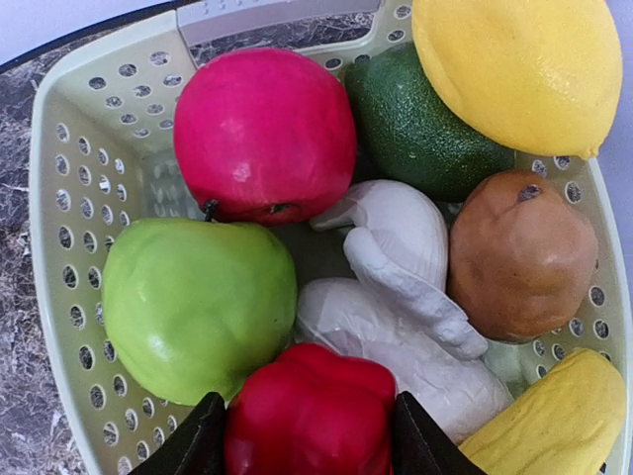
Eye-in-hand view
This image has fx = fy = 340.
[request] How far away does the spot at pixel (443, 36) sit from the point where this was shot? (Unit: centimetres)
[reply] It's roughly 8.6 centimetres from the lens.
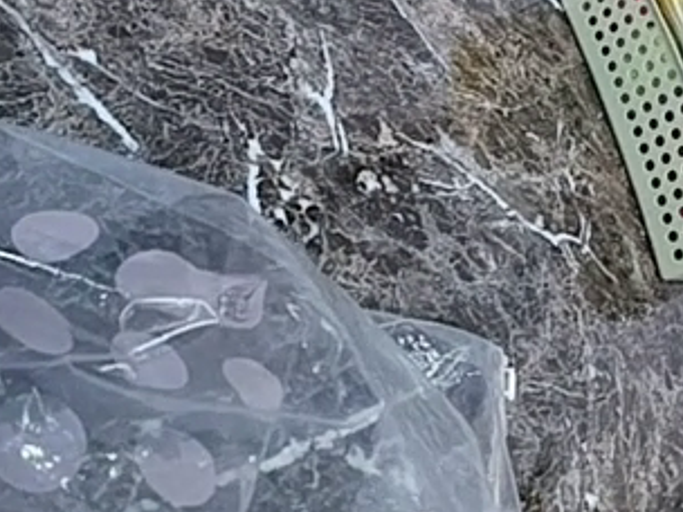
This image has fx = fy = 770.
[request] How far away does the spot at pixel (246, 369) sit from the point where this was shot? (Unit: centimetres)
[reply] It's roughly 27.4 centimetres from the lens.
